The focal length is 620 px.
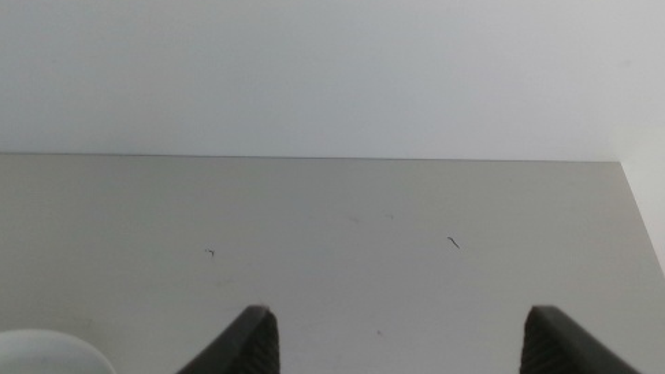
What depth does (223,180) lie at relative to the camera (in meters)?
0.637

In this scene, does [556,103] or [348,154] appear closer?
[556,103]

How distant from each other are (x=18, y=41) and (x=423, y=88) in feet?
1.259

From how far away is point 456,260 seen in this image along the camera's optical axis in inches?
20.50

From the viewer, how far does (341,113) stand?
0.608 meters

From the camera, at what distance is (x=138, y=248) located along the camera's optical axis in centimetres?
56.8

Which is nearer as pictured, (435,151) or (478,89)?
(478,89)

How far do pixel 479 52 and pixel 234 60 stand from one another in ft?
0.740

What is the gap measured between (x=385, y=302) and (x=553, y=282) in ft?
0.452

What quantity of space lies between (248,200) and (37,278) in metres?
0.194

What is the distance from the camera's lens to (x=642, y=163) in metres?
0.607

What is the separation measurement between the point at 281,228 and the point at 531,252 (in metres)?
0.224

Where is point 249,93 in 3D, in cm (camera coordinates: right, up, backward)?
(-8.0, 9.1, -60.6)

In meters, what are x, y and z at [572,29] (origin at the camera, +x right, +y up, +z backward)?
(0.205, 0.135, -0.522)

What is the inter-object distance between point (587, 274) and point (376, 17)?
280mm

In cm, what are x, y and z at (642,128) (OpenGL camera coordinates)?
(29.6, 5.6, -58.0)

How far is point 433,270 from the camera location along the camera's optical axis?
515 mm

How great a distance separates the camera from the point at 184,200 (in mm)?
616

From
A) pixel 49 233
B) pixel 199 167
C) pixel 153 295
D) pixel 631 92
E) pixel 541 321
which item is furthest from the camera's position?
pixel 199 167

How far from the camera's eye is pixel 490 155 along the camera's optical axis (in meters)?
0.622

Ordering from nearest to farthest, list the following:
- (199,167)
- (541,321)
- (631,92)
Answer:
(541,321)
(631,92)
(199,167)

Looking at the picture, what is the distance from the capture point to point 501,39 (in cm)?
53.5
